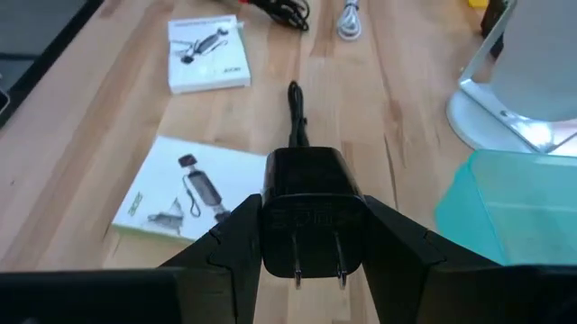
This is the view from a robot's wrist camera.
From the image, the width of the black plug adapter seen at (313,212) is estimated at 31 mm.
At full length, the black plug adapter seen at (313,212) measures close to 46 mm.
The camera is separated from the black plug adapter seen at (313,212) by 85 mm.
